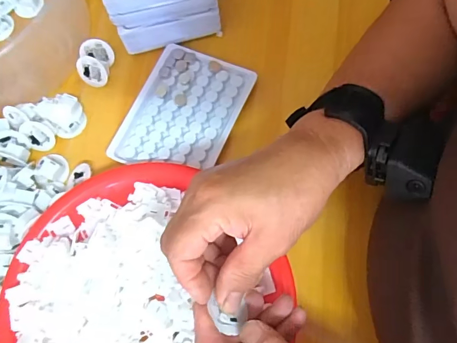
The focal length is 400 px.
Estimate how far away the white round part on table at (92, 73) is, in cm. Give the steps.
Edge pixels: (77, 71), (108, 71)
Actual span ≈ 3.1 cm
Apparent span = 108 - 77 = 31 px
Depth = focal length × actual span / apparent span = 400 × 3.1 / 31 = 40.0 cm
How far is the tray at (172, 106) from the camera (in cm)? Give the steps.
Edge pixels: (181, 45), (122, 163)
Actual span ≈ 12.4 cm
Apparent span = √((181 - 122)² + (163 - 45)²) = 132 px
Depth = focal length × actual span / apparent span = 400 × 12.4 / 132 = 37.6 cm
